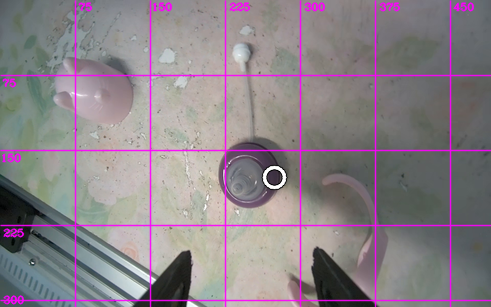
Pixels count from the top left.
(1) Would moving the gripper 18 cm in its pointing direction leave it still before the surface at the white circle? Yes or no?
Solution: No
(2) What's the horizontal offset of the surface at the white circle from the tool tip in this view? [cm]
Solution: Right by 2.6 cm
